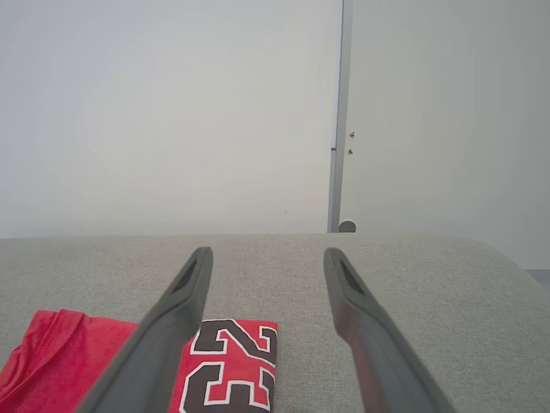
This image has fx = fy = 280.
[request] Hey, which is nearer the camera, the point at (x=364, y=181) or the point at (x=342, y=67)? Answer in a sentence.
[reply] Of the point at (x=364, y=181) and the point at (x=342, y=67), the shallower in depth is the point at (x=342, y=67).
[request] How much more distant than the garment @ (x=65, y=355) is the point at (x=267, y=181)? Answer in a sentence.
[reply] Along the optical axis, the point at (x=267, y=181) is offset behind the garment @ (x=65, y=355) by 16.8 in.
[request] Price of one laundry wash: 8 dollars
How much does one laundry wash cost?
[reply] One laundry wash costs 8 dollars.
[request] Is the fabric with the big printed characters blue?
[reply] No, the fabric with the big printed characters is red.
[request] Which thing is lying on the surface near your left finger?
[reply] A folded cloth with large printed characters
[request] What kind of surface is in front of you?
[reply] A flat, grey, textured surface
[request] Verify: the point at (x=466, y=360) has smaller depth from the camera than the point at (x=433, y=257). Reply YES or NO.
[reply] YES
